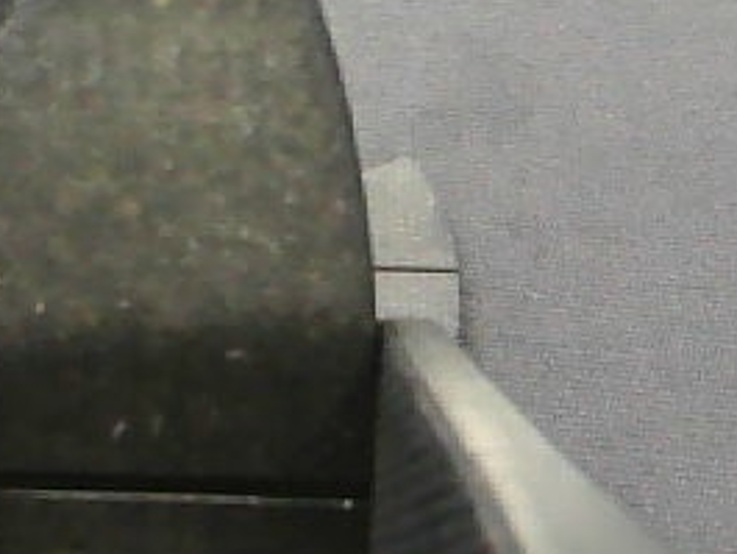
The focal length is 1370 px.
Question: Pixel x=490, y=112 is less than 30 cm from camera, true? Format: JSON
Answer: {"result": false}

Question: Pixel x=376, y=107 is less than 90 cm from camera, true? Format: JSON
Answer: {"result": true}

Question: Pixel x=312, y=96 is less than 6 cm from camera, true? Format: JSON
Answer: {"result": false}

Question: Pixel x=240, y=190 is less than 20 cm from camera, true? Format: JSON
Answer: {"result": true}

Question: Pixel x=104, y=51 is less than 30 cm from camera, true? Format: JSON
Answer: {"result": true}

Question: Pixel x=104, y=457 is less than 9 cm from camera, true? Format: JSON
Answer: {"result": false}

